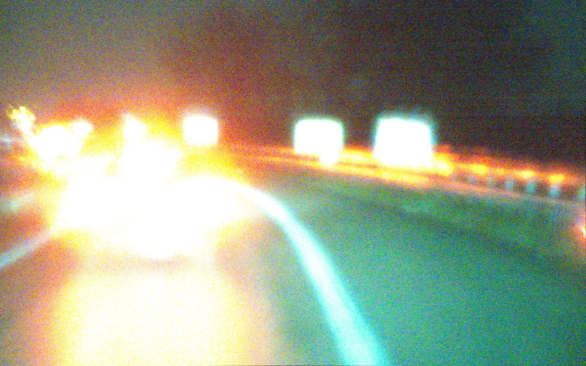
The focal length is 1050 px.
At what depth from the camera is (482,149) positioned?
31.1m

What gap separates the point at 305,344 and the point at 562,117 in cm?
4521

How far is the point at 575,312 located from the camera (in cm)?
992

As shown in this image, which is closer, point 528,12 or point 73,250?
point 73,250

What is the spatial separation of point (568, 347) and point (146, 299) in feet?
14.4

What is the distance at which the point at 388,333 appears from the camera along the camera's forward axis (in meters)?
8.77

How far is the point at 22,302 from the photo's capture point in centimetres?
1036

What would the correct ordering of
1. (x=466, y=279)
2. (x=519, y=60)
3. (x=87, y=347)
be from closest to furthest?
(x=87, y=347) → (x=466, y=279) → (x=519, y=60)

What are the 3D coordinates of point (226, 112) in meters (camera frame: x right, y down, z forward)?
(-3.42, -3.55, 55.64)

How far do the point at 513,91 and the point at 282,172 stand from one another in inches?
365

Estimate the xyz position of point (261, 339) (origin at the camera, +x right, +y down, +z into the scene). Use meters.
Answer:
(-0.25, 1.30, 8.60)

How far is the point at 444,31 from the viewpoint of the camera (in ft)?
122

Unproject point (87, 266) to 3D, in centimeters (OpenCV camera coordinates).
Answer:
(-242, 103, 1242)

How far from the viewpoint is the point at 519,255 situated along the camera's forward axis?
14535 millimetres

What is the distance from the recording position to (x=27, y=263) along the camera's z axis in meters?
13.5

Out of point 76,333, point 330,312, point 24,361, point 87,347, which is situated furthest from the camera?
point 330,312

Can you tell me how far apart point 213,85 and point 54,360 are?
4825 centimetres

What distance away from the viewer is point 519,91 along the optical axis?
3805cm

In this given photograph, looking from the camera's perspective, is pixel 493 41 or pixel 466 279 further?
pixel 493 41

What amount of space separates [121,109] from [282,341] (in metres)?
54.6

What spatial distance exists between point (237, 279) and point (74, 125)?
58.0 meters

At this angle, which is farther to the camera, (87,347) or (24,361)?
(87,347)

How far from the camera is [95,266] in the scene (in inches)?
503
